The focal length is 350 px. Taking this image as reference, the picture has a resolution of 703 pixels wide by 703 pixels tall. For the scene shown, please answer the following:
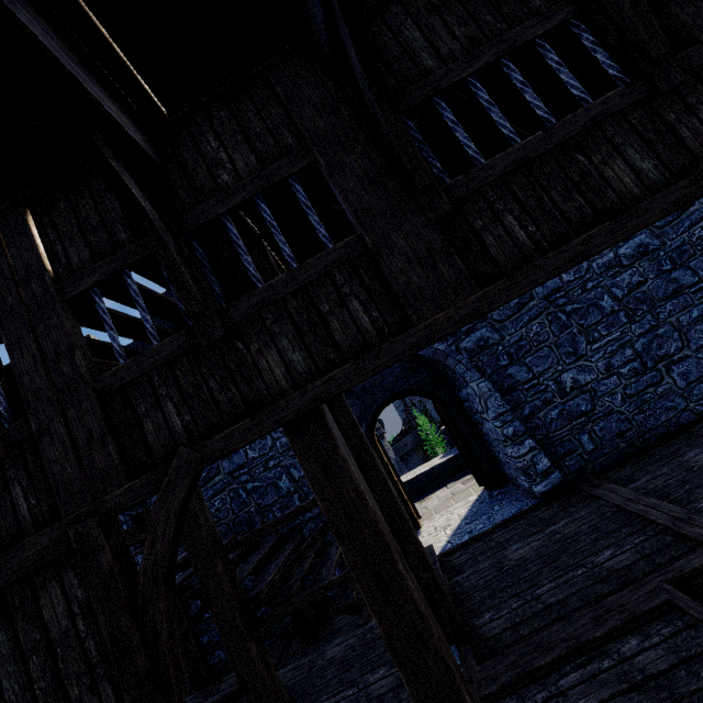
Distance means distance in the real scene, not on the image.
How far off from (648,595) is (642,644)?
21.2 inches

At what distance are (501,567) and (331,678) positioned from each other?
2.75 metres

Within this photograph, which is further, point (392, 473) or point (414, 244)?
point (392, 473)

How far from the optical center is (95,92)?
7.79 feet

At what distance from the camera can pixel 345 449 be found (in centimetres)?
277

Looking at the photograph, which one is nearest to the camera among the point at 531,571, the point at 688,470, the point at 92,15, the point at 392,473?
the point at 92,15

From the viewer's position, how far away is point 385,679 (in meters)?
4.14

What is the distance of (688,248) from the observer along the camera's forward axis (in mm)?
6609

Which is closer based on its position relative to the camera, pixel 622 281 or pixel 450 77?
pixel 450 77

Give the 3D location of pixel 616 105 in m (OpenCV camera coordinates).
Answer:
(2.06, -1.91, 2.73)

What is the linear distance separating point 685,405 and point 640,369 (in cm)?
93

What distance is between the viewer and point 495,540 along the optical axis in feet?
19.0

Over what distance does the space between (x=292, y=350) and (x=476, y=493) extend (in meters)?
7.19

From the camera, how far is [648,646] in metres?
2.95

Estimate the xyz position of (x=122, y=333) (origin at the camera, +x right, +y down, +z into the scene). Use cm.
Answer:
(-275, -22, 422)

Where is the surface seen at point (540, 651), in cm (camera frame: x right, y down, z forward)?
(182, 289, 338)

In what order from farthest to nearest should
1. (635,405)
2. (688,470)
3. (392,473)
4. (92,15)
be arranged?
(392,473) → (635,405) → (688,470) → (92,15)

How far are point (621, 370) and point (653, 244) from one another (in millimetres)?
2537

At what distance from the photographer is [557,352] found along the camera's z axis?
21.7ft

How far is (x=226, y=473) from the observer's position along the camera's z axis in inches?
274

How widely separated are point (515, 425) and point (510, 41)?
5.38 metres

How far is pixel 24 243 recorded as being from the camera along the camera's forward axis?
308 centimetres

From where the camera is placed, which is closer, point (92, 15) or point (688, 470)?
point (92, 15)
